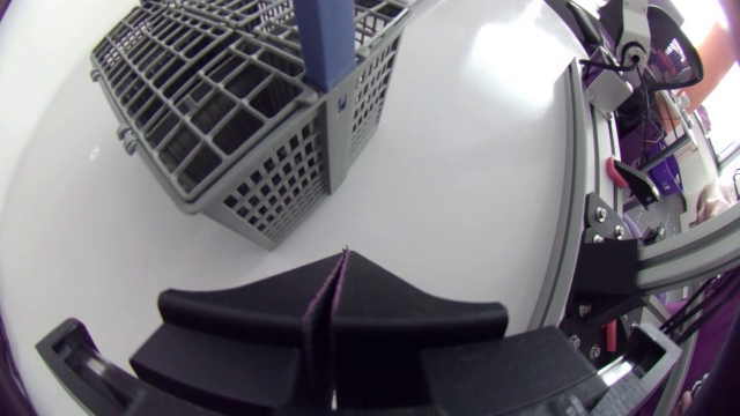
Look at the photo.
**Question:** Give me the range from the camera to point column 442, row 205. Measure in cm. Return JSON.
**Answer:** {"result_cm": 20.8}

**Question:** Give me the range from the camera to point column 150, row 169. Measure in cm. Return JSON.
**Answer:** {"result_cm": 8.0}

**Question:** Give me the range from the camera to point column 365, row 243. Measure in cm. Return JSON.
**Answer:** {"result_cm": 19.3}

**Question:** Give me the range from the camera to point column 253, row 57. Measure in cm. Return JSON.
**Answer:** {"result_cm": 9.8}

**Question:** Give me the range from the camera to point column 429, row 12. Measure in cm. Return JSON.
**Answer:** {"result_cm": 31.8}

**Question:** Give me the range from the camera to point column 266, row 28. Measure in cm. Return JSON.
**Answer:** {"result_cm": 10.5}

